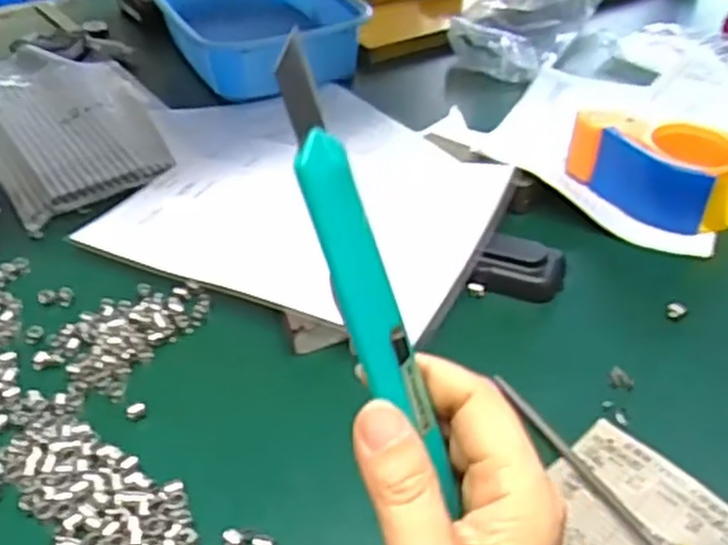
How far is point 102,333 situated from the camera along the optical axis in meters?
0.518

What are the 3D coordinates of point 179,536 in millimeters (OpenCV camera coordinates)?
(-97, 139, 389)

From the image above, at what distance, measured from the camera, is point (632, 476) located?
41.7 centimetres

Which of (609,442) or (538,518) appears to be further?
(609,442)

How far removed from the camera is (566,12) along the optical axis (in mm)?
997

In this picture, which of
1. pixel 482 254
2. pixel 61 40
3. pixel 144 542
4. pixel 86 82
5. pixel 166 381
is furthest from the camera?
pixel 61 40

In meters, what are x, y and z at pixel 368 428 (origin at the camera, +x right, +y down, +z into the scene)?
(0.001, 0.045, 0.214)

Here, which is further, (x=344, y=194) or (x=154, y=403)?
(x=154, y=403)

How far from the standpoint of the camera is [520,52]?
89.1 cm

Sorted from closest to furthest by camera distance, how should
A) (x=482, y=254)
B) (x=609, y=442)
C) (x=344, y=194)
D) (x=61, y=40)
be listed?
(x=344, y=194) < (x=609, y=442) < (x=482, y=254) < (x=61, y=40)

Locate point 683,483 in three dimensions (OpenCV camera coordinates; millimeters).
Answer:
(178, 118, 413)

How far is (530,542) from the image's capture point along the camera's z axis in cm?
21.1

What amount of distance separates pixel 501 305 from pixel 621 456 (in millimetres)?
153

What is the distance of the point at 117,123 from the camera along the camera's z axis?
0.747 metres

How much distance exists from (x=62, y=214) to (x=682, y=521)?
1.766 ft

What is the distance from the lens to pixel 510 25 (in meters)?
0.968

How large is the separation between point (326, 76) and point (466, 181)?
0.999 feet

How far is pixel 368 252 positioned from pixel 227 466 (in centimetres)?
25.6

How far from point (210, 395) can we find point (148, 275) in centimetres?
14.2

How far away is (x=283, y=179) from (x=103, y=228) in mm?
164

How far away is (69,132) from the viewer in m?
0.736

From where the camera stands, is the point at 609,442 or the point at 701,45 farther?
the point at 701,45

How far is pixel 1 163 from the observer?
2.306ft
